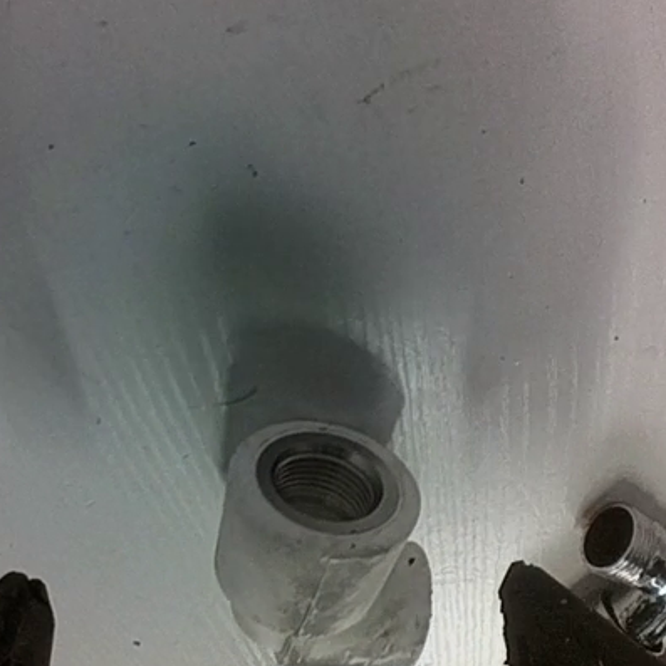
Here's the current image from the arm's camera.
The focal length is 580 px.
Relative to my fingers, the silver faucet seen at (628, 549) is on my right.
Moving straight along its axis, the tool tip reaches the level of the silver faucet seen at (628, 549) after 2 cm.
